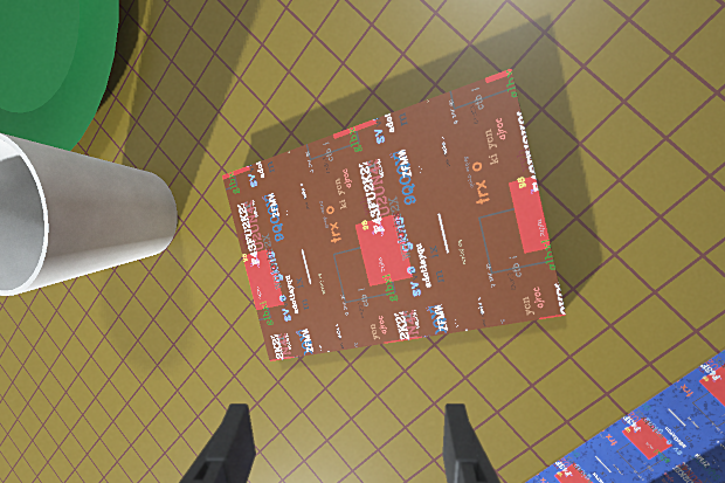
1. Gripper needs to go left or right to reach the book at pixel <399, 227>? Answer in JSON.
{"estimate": "right"}
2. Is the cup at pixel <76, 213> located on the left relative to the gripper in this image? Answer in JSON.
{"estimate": true}
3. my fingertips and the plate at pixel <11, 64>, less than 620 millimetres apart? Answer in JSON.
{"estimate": true}
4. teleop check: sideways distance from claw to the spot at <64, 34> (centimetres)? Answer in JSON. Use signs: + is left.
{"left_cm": 23.3}
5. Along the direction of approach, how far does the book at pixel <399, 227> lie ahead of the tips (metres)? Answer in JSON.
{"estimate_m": 0.156}
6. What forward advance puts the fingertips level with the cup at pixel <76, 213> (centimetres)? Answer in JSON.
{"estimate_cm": 14.6}
